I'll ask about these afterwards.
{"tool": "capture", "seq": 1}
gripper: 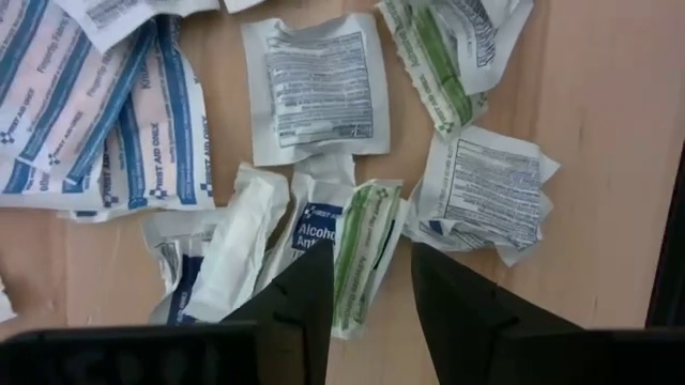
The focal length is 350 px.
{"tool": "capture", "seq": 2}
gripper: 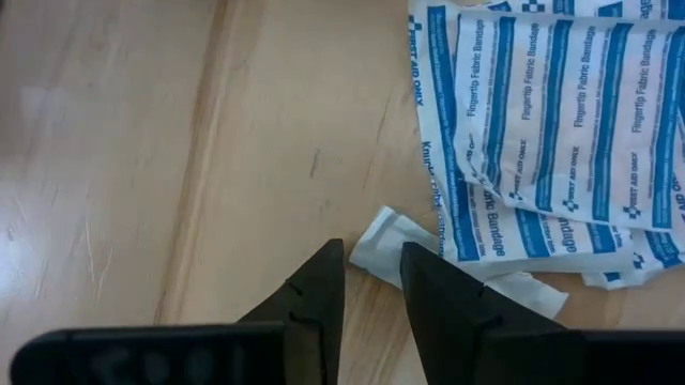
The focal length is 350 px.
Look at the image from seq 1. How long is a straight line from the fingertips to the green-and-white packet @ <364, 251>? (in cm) 1.2 cm.
